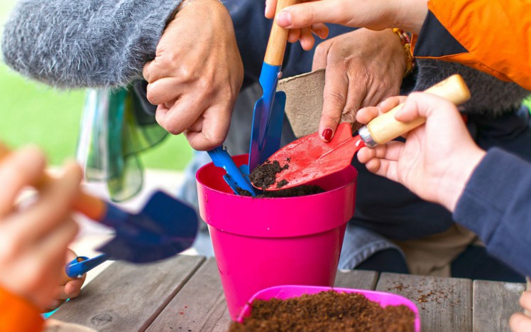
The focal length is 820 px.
What length does the red metal trowel located at (346,146) have?
a) 150.6 cm
b) 77.9 cm
c) 40.2 cm
d) 20.8 cm
Answer:
d
